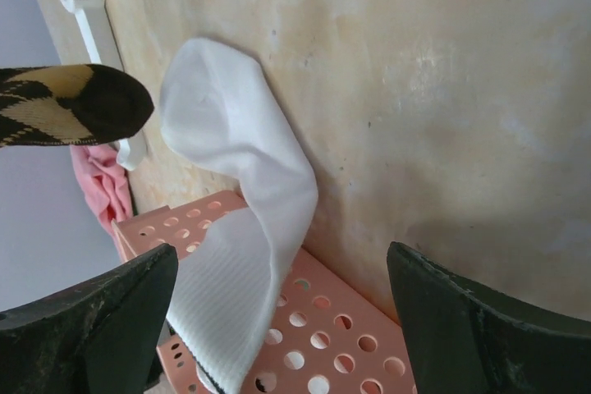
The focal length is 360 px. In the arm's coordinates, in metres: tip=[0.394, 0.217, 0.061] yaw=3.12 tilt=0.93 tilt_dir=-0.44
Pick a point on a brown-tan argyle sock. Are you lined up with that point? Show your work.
Brown-tan argyle sock: at (82, 104)
Spot straight below the gripper: (350, 213)
Gap right in the image ≈ -0.128 m
Gap up in the image ≈ 0.039 m
Image right, in the arm's axes = (cos(yaw), sin(yaw)) = (cos(3.12), sin(3.12)) = (-1.000, 0.022)
Image up, in the arm's axes = (-sin(yaw), cos(yaw)) = (-0.022, -1.000)
Move = gap right * image right + gap up * image up = -0.128 * (-1.000, 0.022) + 0.039 * (-0.022, -1.000) = (0.127, -0.042) m
Target = tip + move = (0.394, 0.217) + (0.127, -0.042) = (0.521, 0.175) m
Length of the move = sqrt(0.127^2 + (-0.042)^2) = 0.134 m
Lined up (within 0.02 m)? 0.134 >= 0.02, so no
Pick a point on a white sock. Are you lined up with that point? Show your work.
White sock: at (225, 127)
Spot straight below the gripper: (350, 213)
Gap right in the image ≈ -0.092 m
Gap up in the image ≈ 0.022 m
Image right, in the arm's axes = (cos(yaw), sin(yaw)) = (cos(3.12), sin(3.12)) = (-1.000, 0.022)
Image up, in the arm's axes = (-sin(yaw), cos(yaw)) = (-0.022, -1.000)
Move = gap right * image right + gap up * image up = -0.092 * (-1.000, 0.022) + 0.022 * (-0.022, -1.000) = (0.092, -0.024) m
Target = tip + move = (0.394, 0.217) + (0.092, -0.024) = (0.486, 0.193) m
Length of the move = sqrt(0.092^2 + (-0.024)^2) = 0.095 m
Lined up (within 0.02 m)? 0.095 >= 0.02, so no
